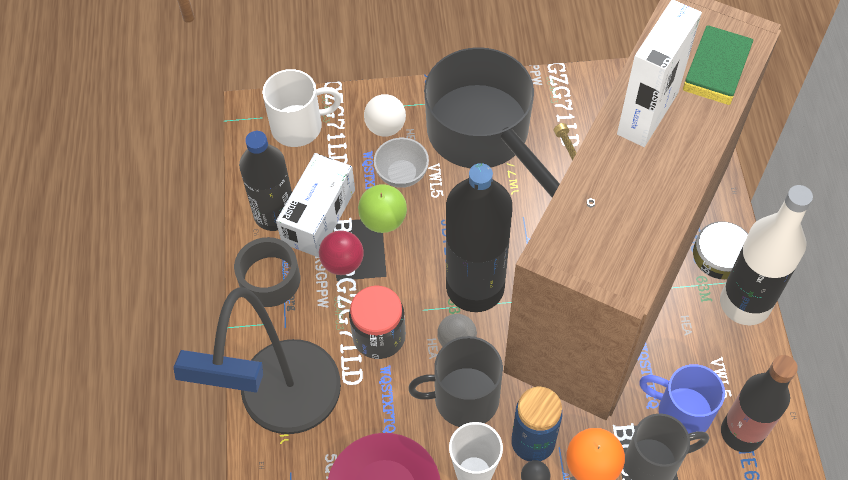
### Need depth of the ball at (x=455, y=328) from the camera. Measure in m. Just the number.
1.63

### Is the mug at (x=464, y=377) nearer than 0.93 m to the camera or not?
no

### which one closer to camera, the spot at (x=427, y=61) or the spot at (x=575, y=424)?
spot at (x=575, y=424)

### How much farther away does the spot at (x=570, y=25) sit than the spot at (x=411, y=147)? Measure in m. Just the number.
0.92

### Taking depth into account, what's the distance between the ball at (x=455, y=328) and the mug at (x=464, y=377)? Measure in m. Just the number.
0.08

